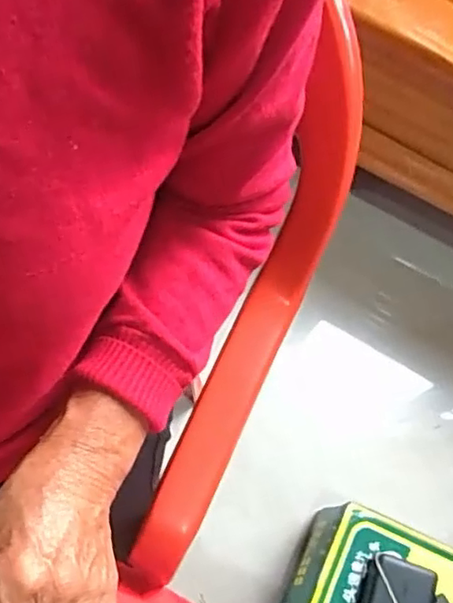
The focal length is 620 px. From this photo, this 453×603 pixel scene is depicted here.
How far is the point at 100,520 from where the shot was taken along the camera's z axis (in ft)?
1.001

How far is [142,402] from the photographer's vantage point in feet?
1.081

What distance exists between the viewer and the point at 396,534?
779 mm

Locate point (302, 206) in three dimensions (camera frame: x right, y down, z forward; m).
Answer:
(0.045, -0.057, 0.413)

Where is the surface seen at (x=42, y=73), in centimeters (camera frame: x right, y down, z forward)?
(-5.6, -6.7, 19.3)

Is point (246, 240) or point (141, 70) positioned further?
point (246, 240)

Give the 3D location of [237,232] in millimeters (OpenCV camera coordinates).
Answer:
(4, -37, 366)

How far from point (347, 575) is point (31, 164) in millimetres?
688

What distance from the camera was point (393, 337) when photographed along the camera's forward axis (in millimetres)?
1210

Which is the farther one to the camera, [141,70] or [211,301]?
[211,301]

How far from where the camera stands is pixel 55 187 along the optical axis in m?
0.219

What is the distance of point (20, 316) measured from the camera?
239 millimetres

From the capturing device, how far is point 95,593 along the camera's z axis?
0.282m

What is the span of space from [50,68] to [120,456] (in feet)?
0.661

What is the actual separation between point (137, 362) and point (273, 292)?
13.0cm

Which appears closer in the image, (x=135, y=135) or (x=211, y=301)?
(x=135, y=135)

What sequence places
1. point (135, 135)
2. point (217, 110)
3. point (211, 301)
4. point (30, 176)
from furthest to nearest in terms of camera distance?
1. point (211, 301)
2. point (217, 110)
3. point (135, 135)
4. point (30, 176)

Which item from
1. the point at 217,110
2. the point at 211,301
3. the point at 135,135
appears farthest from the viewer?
the point at 211,301

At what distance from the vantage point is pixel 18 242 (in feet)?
0.720

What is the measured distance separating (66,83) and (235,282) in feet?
0.615

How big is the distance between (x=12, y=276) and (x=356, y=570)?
2.191 ft

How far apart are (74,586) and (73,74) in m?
0.215

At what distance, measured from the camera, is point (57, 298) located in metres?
0.244
